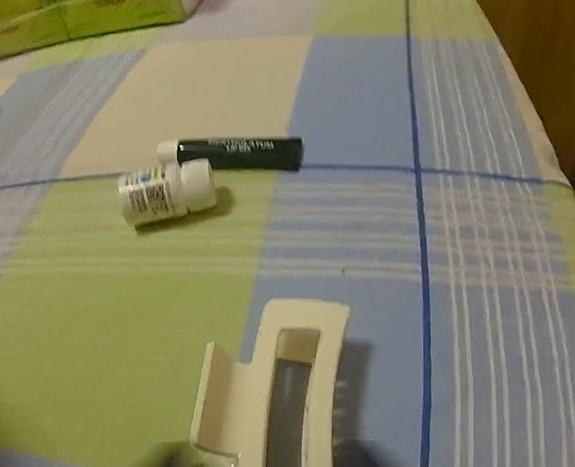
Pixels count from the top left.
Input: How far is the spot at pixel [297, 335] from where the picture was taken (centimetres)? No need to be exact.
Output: The spot at pixel [297, 335] sits about 15 centimetres away.
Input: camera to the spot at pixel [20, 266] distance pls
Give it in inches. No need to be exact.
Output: 10 inches or so.
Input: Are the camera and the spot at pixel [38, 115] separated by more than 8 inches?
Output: yes
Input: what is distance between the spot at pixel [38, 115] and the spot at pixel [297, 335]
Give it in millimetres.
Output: ~327 millimetres
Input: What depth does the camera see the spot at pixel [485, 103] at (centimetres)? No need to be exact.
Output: Looks like 31 centimetres.
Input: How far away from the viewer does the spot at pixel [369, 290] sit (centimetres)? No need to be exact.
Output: About 21 centimetres.
